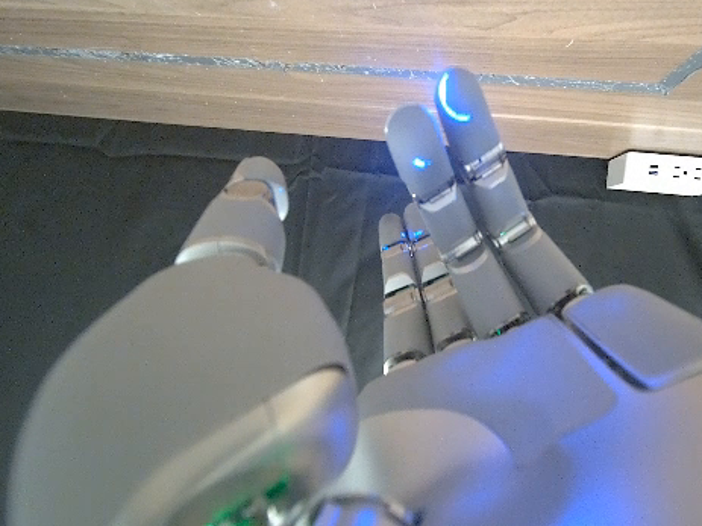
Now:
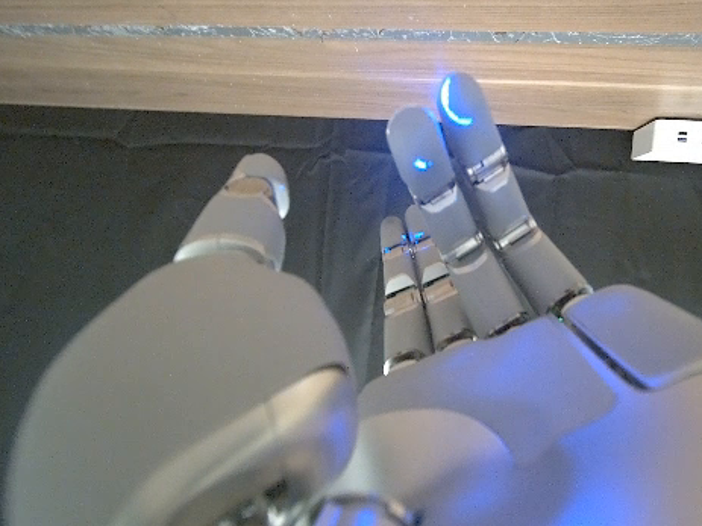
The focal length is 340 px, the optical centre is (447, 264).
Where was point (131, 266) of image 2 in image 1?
[108, 274]
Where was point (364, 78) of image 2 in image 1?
[335, 104]
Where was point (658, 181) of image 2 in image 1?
[632, 210]
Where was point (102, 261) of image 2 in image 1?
[79, 268]
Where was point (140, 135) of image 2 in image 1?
[121, 145]
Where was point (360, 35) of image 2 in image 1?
[323, 69]
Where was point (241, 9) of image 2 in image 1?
[202, 43]
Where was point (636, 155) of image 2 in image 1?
[610, 184]
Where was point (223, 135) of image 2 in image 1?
[203, 148]
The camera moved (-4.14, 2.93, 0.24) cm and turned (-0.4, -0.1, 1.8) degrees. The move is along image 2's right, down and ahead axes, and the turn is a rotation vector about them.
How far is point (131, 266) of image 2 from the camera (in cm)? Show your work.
Same point in image 1: (108, 274)
Lens distortion: small
Without the rotation = (108, 274) rotated by (0.4, 0.1, -1.8) degrees = (110, 282)
Shift in x = 110 - 131 = -21 px
Pixels from centre = 110 - 447 = -337 px
Depth = (focal length * move right - pixels from centre * move ahead) / shift = (340 * (-4.14) - (-337) * 0.24) / (-21) = (-1407.6 - (-80.88)) / (-21) = -1326.72 / (-21) = 63.2 cm
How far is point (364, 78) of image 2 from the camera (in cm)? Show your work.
Same point in image 1: (335, 104)
Lens distortion: small, but non-square pixels can throw off triangulation
Estimated depth: about 41.6 cm
